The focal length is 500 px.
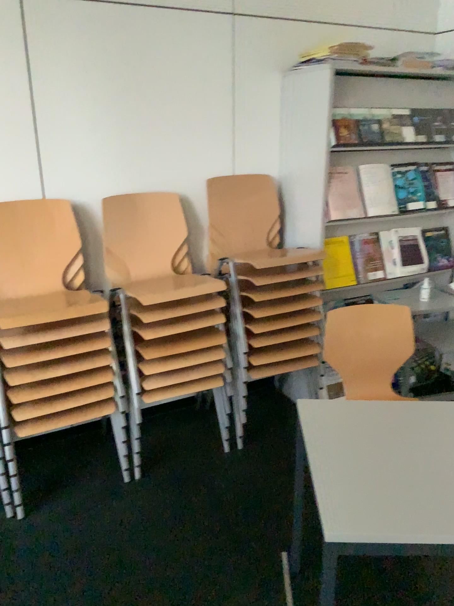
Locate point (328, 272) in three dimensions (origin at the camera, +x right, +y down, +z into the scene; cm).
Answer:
(56, -13, 273)

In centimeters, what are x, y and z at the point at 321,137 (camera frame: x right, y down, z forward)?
(49, -82, 259)

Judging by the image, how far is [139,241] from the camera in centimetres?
249

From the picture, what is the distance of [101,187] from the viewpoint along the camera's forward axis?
247 cm

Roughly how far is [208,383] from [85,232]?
0.95m

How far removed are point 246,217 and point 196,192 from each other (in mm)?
304

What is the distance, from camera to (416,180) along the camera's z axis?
2.82 meters

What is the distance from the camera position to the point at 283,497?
2275 millimetres

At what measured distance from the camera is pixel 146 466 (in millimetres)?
2494

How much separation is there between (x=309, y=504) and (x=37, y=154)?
6.35 ft

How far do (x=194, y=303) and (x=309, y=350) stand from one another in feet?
2.37

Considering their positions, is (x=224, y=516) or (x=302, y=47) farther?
(x=302, y=47)

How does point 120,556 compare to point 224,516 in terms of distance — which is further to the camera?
point 224,516

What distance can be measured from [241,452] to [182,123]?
5.62ft

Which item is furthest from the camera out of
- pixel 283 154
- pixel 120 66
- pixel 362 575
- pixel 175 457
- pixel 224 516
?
pixel 283 154

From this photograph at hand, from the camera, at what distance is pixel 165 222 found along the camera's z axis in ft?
8.37

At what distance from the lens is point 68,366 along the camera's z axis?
6.89ft

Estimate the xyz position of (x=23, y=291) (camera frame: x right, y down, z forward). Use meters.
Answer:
(-0.91, -0.02, 2.27)

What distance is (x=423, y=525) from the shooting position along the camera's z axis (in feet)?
3.79

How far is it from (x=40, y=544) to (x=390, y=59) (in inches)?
114

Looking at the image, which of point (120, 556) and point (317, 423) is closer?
point (317, 423)

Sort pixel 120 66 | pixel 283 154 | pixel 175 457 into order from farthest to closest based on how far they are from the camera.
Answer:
pixel 283 154, pixel 175 457, pixel 120 66

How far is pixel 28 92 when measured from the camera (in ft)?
7.21
